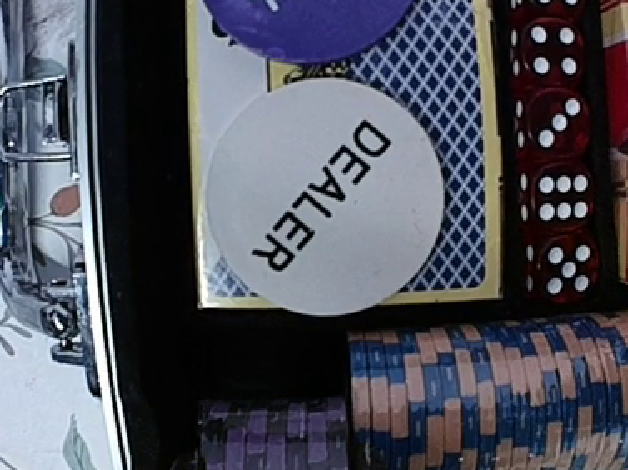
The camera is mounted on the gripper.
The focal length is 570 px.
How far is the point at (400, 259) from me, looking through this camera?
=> The point at (400, 259) sits about 11.1 cm away.
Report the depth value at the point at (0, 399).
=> Close to 14.9 cm.
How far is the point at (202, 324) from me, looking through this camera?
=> Estimated at 12.0 cm.
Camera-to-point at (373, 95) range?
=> 10.6 cm, roughly.
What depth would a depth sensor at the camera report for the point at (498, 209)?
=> It's 11.3 cm away.
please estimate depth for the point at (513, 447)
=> About 10.1 cm.
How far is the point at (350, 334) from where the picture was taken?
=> That's 11.8 cm.
